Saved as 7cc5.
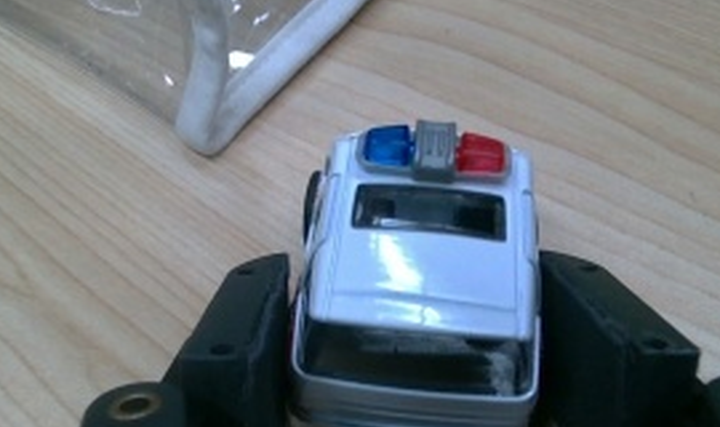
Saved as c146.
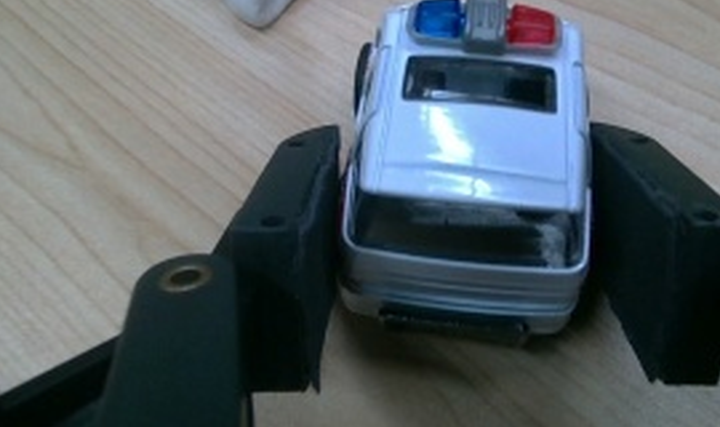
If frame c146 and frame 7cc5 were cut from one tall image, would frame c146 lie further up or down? Down
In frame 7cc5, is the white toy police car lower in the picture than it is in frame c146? Yes
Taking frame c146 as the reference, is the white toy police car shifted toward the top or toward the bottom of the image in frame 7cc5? Toward the bottom
